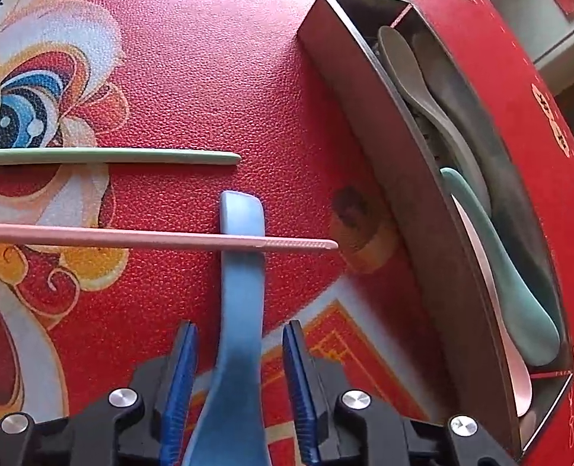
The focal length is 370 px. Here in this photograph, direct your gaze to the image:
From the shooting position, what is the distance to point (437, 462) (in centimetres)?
6.6

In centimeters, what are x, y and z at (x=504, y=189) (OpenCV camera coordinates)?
(14.0, -2.8, 20.3)

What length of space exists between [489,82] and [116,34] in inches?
13.86

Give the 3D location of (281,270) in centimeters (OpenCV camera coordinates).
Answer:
(-0.2, 1.6, 15.1)

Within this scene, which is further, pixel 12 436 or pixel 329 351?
pixel 329 351

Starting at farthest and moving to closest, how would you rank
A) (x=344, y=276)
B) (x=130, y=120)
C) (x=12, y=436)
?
(x=344, y=276), (x=130, y=120), (x=12, y=436)

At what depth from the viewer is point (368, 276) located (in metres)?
0.17

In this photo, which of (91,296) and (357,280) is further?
(357,280)

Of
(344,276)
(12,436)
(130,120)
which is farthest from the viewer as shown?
(344,276)

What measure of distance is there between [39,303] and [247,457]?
0.299 feet

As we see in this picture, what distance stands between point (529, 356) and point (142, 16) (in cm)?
30.2

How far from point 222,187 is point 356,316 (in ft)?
0.27

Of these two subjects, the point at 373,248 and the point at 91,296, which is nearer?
the point at 91,296

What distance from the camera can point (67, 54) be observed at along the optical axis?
0.14m

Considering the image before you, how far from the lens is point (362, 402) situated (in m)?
0.08

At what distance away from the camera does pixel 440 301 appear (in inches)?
6.73

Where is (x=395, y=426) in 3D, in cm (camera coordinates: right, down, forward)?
(2.5, 4.2, 7.0)

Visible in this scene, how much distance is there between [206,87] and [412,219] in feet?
0.39

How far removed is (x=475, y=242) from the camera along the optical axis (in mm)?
184

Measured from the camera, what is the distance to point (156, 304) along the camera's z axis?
125 millimetres

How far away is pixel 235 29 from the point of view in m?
0.19

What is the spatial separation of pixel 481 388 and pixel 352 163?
0.14 meters

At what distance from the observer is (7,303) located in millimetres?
100
